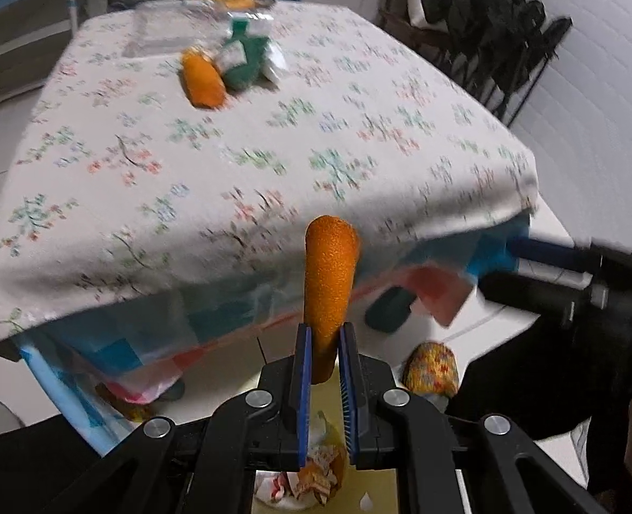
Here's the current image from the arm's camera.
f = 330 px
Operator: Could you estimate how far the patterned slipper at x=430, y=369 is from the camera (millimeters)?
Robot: 527 mm.
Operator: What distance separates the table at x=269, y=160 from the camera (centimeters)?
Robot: 20.5 cm or so.
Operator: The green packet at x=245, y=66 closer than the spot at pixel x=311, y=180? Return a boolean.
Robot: False
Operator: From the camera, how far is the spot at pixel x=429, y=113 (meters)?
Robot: Roughly 0.297 m from the viewpoint.
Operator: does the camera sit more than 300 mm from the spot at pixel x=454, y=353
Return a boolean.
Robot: True
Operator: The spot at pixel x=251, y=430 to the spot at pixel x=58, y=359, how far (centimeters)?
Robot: About 21.3 cm.
